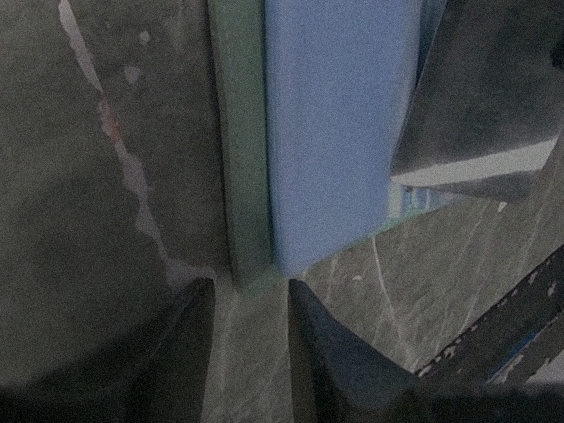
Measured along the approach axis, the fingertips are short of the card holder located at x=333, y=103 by 3.8 cm.
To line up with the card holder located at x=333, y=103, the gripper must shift right.
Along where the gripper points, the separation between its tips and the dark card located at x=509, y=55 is 6.3 cm.
